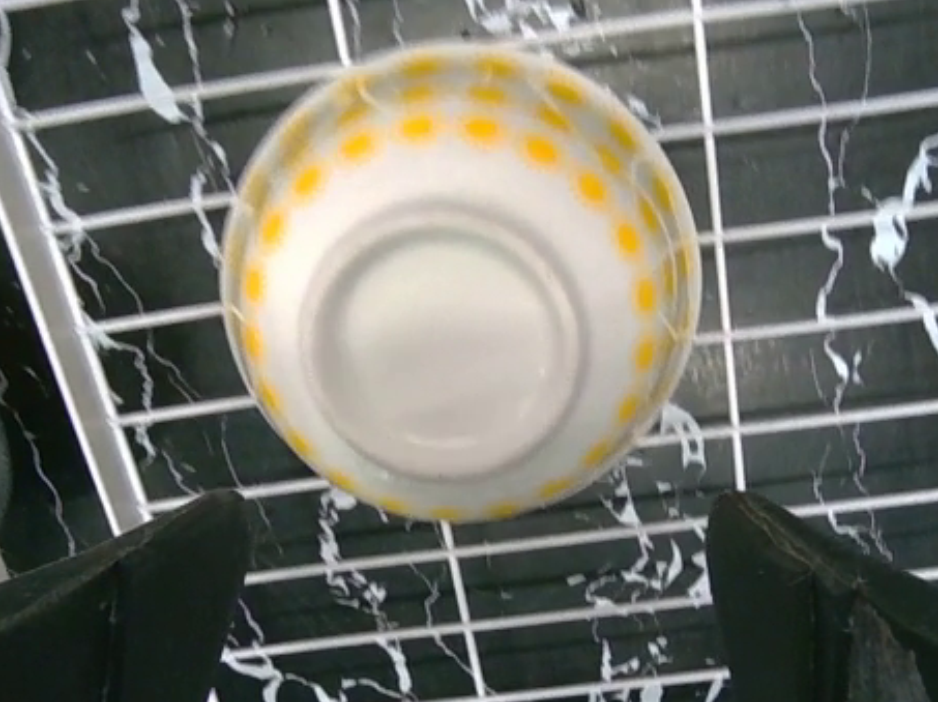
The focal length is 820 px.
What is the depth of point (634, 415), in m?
0.180
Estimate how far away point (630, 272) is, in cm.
16.6
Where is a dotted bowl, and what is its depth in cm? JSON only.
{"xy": [462, 270], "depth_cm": 15.5}
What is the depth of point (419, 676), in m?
0.302
